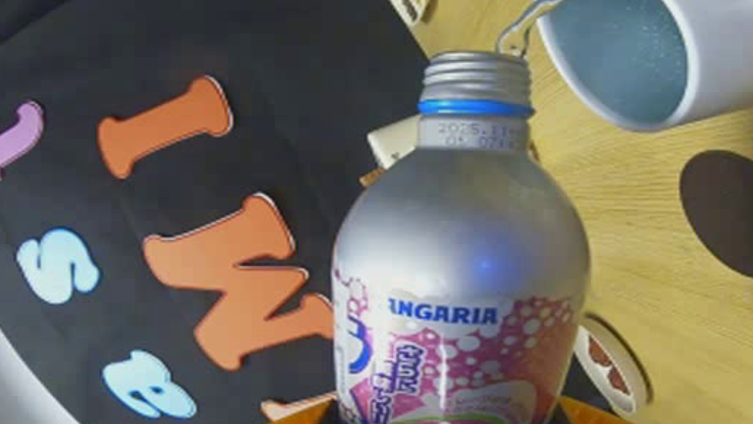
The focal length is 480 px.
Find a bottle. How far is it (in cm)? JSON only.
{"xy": [464, 247], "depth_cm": 9.4}
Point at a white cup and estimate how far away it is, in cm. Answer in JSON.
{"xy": [704, 28], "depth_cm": 8.0}
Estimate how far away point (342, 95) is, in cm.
76.6
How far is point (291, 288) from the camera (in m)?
0.83
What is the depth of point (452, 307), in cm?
9.5
